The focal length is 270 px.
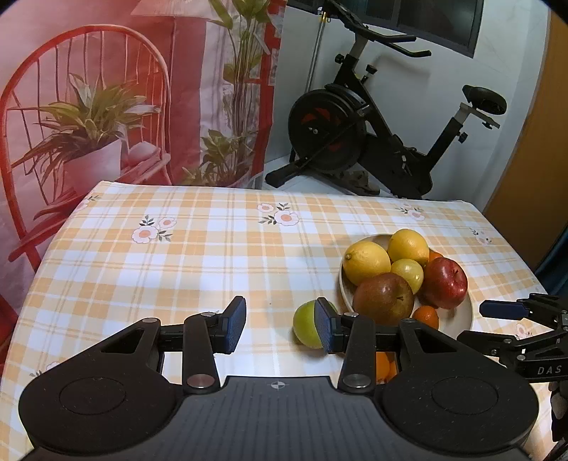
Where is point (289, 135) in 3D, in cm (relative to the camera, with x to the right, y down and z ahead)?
(6.4, -60.7, 146.1)

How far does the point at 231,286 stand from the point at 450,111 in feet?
4.58

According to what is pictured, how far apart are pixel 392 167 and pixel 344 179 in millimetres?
325

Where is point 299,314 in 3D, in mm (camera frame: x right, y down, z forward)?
(20, 69, 242)

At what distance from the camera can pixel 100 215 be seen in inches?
13.90

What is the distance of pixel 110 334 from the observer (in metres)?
0.22

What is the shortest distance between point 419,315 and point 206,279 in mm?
244

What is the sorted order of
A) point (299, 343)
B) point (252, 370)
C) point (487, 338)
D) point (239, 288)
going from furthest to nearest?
point (239, 288) > point (299, 343) > point (252, 370) > point (487, 338)

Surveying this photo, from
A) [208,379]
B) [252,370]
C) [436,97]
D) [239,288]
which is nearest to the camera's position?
[208,379]

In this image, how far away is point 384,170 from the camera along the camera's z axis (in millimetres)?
1207

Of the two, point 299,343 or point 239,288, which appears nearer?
point 299,343

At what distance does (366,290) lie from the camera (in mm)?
244

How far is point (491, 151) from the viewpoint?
974 mm

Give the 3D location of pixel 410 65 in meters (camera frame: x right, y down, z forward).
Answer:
(0.700, -0.924, 1.048)

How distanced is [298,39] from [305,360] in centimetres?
155.3

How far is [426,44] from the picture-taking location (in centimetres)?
91.7

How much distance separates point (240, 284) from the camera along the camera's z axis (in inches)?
11.82

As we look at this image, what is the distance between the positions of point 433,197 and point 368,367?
61.37 inches

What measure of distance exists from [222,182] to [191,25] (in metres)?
0.53

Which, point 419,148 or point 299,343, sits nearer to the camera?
point 299,343

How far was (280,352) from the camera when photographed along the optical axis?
24.4 cm

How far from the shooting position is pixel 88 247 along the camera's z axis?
30.2cm

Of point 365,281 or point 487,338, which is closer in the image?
point 487,338
